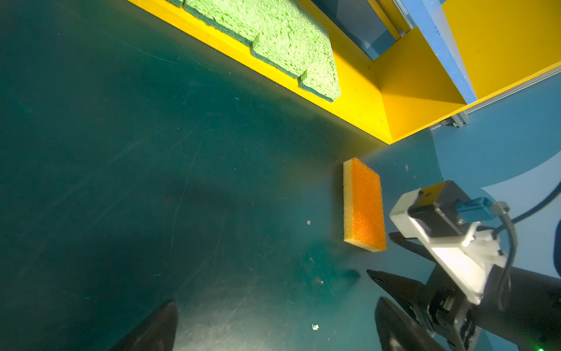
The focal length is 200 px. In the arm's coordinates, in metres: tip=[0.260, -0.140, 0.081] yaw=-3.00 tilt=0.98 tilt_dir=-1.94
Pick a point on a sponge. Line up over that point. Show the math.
Sponge: at (365, 230)
Where the gripper would land: (217, 293)
Error right in the picture ≈ 0.190 m
Error up in the picture ≈ 0.060 m
Picture right, in the arm's axes = (cos(yaw), sin(yaw)) = (cos(-3.00), sin(-3.00)) = (-0.990, -0.141)
Picture up, in the arm's axes = (-sin(yaw), cos(yaw)) = (0.141, -0.990)
Move = error right · picture right + error up · picture up = 0.190 · (-0.990, -0.141) + 0.060 · (0.141, -0.990) = (-0.180, -0.086) m
New position = tip + move = (0.260, -0.140) + (-0.180, -0.086) = (0.080, -0.226) m
Distance to move = √((-0.180)² + (-0.086)²) = 0.199 m
Lined up before moving (within 0.02 m)? 0.199 ≥ 0.02, so no
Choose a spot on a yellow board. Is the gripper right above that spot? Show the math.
Yellow board: at (359, 106)
Where the gripper would land: (217, 293)
Error right in the picture ≈ 0.229 m
Error up in the picture ≈ 0.272 m
Picture right, in the arm's axes = (cos(yaw), sin(yaw)) = (cos(-3.00), sin(-3.00)) = (-0.990, -0.141)
Picture up, in the arm's axes = (-sin(yaw), cos(yaw)) = (0.141, -0.990)
Move = error right · picture right + error up · picture up = 0.229 · (-0.990, -0.141) + 0.272 · (0.141, -0.990) = (-0.188, -0.302) m
New position = tip + move = (0.260, -0.140) + (-0.188, -0.302) = (0.072, -0.442) m
Distance to move = √((-0.188)² + (-0.302)²) = 0.356 m
Lined up (within 0.02 m)? 0.356 ≥ 0.02, so no
